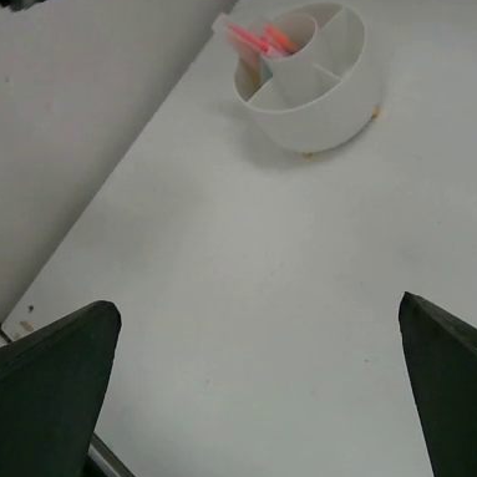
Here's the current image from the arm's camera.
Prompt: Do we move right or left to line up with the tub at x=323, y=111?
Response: Right, I think.

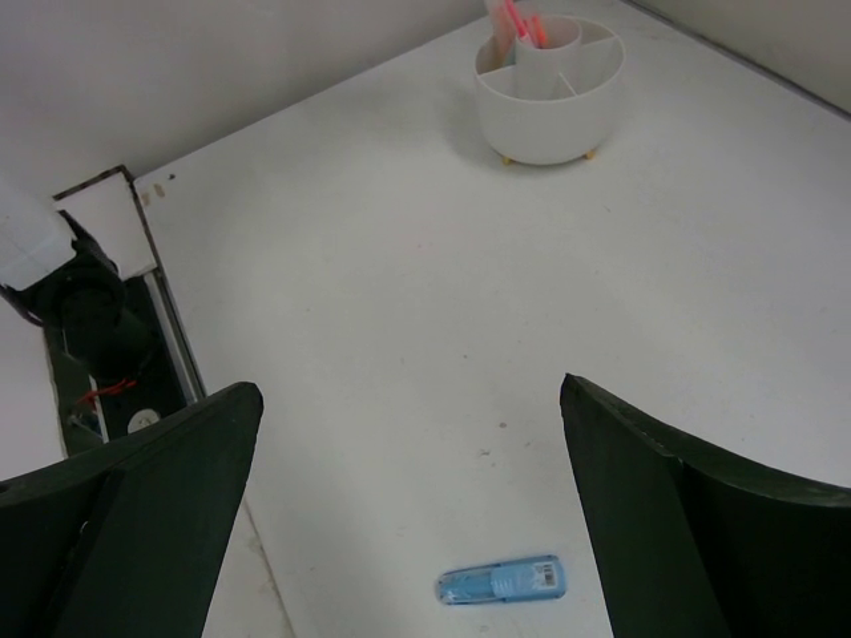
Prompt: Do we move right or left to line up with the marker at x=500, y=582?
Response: Right, I think.

